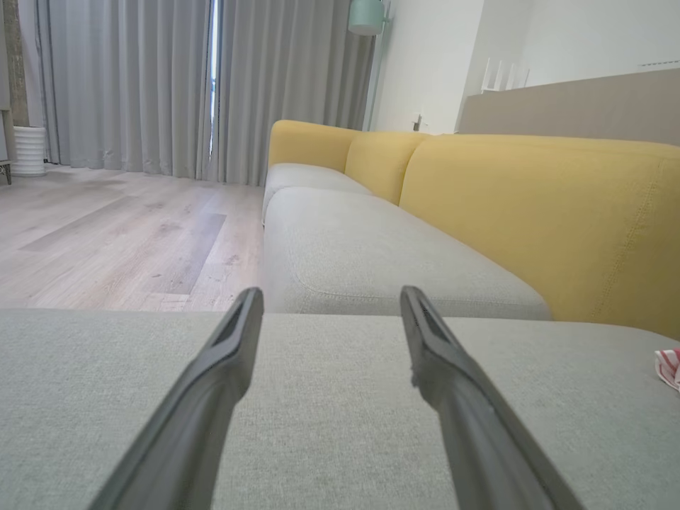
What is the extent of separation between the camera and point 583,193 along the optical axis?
0.742 m

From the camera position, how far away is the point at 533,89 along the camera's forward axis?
1.353 metres

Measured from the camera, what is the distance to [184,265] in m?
1.405

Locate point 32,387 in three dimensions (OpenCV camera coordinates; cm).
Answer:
(-23.1, 9.9, 24.0)

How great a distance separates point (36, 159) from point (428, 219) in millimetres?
2846

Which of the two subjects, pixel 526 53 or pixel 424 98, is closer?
pixel 526 53

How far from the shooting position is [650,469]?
0.251 meters

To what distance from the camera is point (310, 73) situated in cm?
331.9

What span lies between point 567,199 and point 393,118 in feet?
7.218

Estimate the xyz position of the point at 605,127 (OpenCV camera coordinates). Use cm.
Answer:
(78.8, -37.9, 104.3)

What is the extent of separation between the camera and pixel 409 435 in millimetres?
249

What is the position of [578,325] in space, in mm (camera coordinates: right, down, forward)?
(381, 113, 552)

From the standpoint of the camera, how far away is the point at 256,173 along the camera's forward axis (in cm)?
348.5

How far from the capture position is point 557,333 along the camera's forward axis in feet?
1.599

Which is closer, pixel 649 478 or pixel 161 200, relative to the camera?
pixel 649 478

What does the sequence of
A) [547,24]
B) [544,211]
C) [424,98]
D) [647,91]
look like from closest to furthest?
[544,211] → [647,91] → [547,24] → [424,98]

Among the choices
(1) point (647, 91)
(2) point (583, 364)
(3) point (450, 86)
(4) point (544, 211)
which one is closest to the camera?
(2) point (583, 364)

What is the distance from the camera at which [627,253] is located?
2.167 ft

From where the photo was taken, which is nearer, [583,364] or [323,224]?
[583,364]

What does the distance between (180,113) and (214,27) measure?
80.6 cm

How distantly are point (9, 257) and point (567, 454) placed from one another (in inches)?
67.59

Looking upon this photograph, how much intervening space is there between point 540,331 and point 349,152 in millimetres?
2404

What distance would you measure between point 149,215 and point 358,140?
146.6 cm
